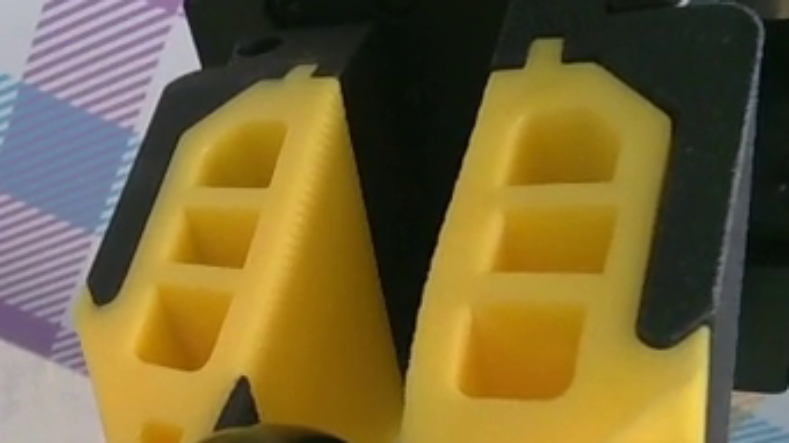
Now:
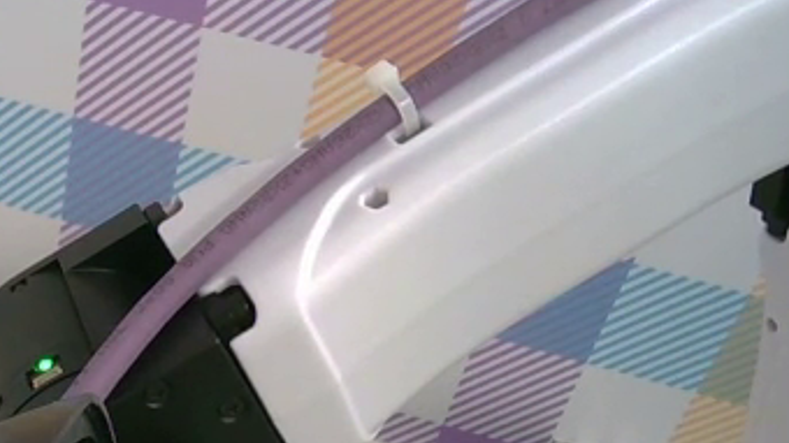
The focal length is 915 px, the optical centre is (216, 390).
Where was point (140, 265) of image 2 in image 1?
moved
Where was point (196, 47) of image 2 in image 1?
[164, 34]
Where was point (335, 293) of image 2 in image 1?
hidden
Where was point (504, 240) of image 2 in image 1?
hidden
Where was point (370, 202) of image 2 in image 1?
hidden
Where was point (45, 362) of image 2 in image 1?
out of view
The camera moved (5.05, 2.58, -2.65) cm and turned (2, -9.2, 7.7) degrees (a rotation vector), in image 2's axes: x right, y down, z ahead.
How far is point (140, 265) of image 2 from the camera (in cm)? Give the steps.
In image 1: it moved, so can't triangulate
Depth by eye ≈ 21.4 cm
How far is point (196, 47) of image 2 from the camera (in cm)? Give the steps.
In image 1: (164, 34)
Lens distortion: small
Corrected for the turn = (164, 34) rotated by (-2, 9.2, -7.7) degrees = (266, 71)
Shift in x = 266 - 196 = 70 px
Pixels from centre = 266 - 216 = 50 px
Depth = (focal length × move right - pixels from centre × move ahead) / shift = (915 × 5.05 - 50 × (-2.65)) / 70 = (4620.75 - (-132.5)) / 70 = 4753.25 / 70 = 67.9 cm
